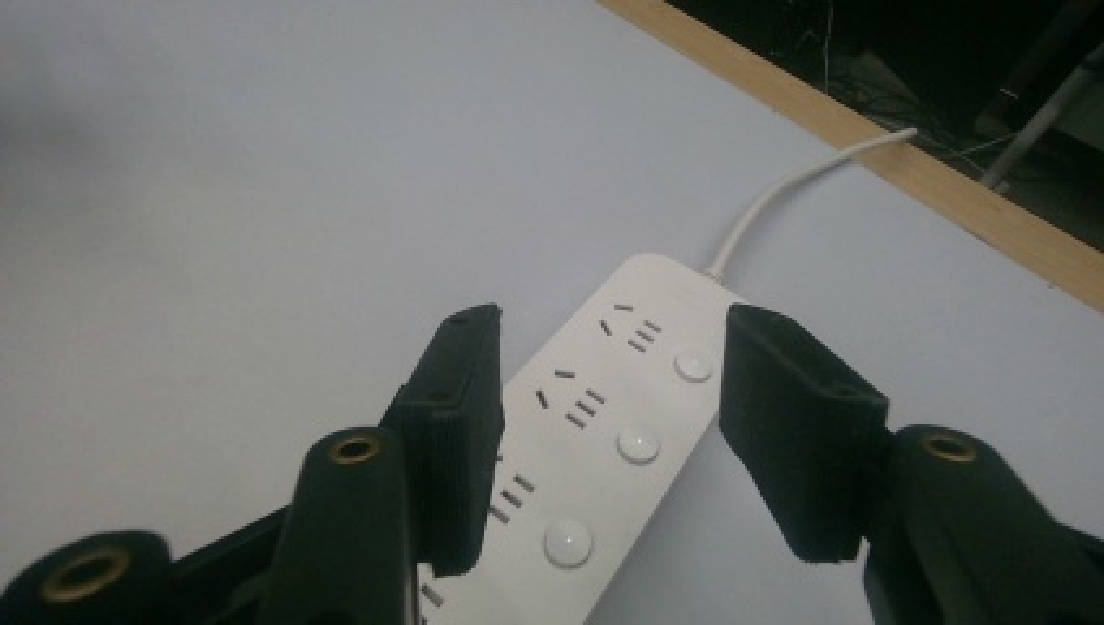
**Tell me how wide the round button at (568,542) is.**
1.4 centimeters

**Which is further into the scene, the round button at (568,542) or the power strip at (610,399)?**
The power strip

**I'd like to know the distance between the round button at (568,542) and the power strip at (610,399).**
5.4 centimeters

